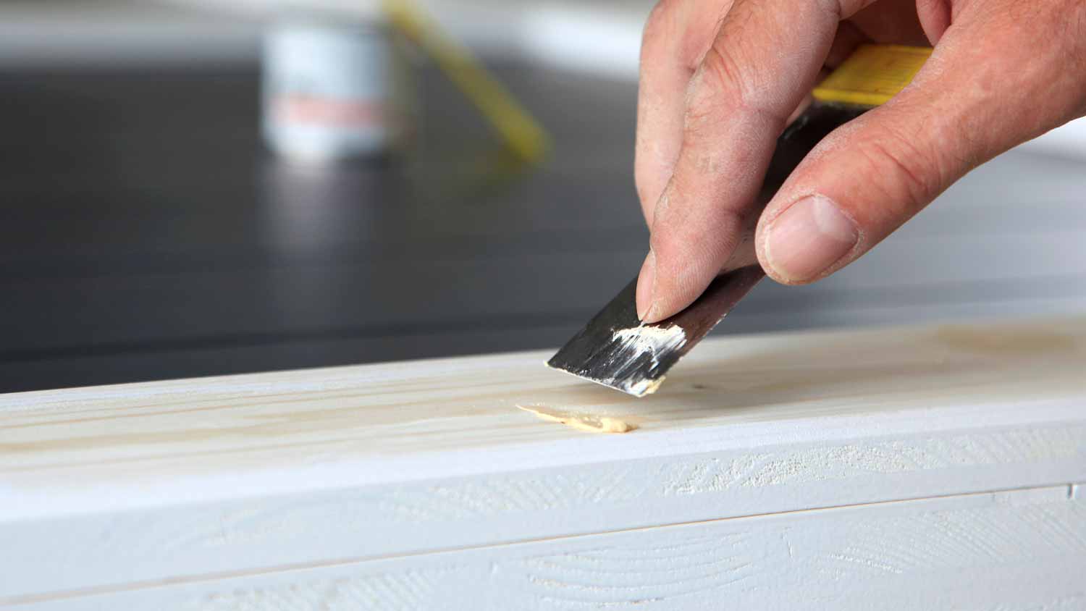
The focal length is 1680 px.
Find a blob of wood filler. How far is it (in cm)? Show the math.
Pixel: (582, 420)
Edge pixels: (517, 406), (634, 428)
Size in the image = sqrt((634 - 517)^2 + (428 - 406)^2) = 119 px
Physical size: about 2.3 cm
Distance from the camera = focal length * physical size / size in the image = 1680 * 2.3 / 119 = 32.5 cm
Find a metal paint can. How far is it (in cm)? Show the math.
Pixel: (329, 89)
Edge pixels: (325, 22), (334, 160)
Size in the image = sqrt((334 - 325)^2 + (160 - 22)^2) = 138 px
Physical size: about 8.1 cm
Distance from the camera = focal length * physical size / size in the image = 1680 * 8.1 / 138 = 98.6 cm
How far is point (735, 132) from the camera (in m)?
0.334
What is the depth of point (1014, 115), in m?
0.314
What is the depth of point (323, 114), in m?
1.000
